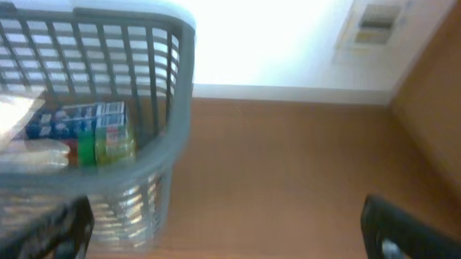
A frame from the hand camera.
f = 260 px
Tell me which way, left or right, the TCP should go for the basket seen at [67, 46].
(A) left
(B) right
(A)
At what distance from the camera does the basket appear?
(A) 11.6 cm
(B) 21.7 cm
(C) 40.6 cm
(C)
